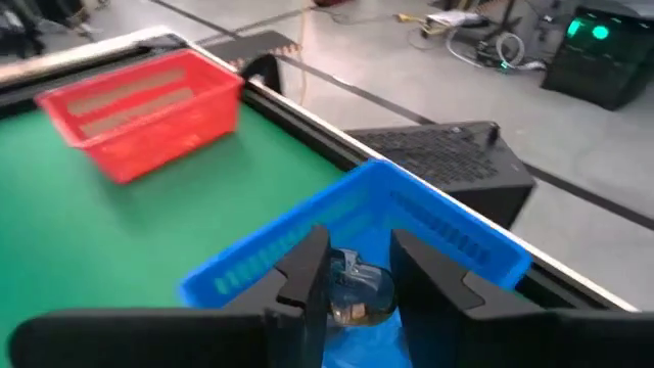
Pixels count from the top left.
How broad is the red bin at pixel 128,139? about 149 millimeters
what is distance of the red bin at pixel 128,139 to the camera about 280 millimeters
